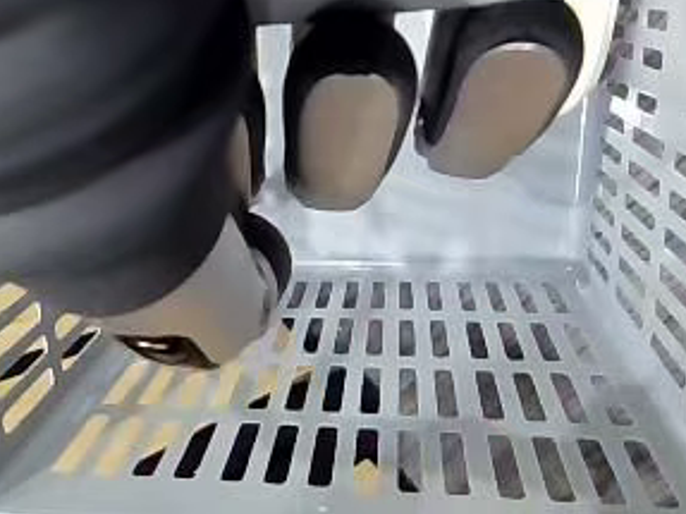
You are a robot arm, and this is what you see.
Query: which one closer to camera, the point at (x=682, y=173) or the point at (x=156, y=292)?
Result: point at (x=156, y=292)
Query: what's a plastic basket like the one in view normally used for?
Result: holding and carrying items
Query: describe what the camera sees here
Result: Black robot fingers with greyish-brown pads reach into an empty grey plastic basket with slotted sides and bottom.
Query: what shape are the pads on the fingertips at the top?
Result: They're rounded, roughly oval.
